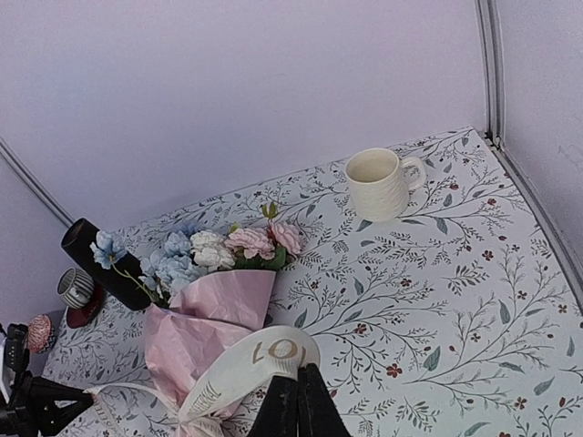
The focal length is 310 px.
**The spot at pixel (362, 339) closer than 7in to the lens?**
No

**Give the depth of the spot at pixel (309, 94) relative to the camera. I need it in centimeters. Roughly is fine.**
56cm

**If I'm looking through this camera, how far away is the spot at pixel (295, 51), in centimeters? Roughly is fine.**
50cm

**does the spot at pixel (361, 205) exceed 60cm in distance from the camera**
No

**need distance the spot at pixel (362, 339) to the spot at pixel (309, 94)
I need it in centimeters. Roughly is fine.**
43cm

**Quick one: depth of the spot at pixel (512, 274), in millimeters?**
342mm

